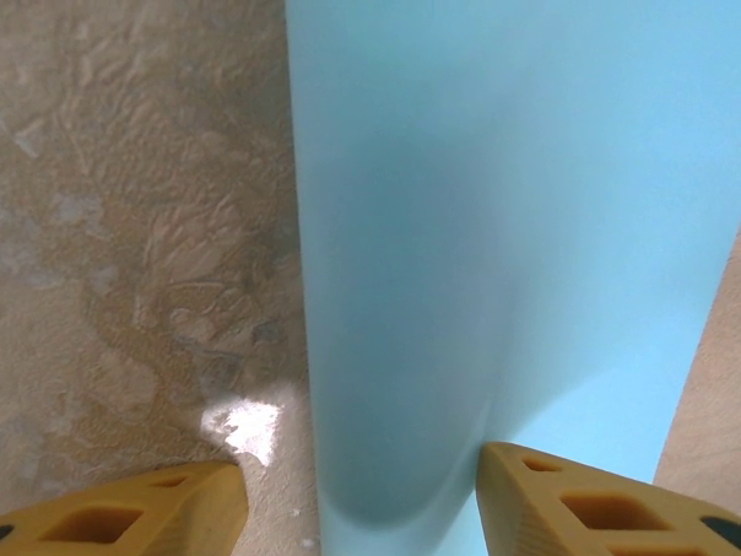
Is the blue sheet seen at (518, 171) positioned to the left or right of the gripper in this frame?
Right.
distance from camera to the blue sheet seen at (518, 171)?
Approx. 7cm.
How much do I need to move up or down, in my own frame, to center the gripper on the blue sheet seen at (518, 171)?
Up: 6cm.
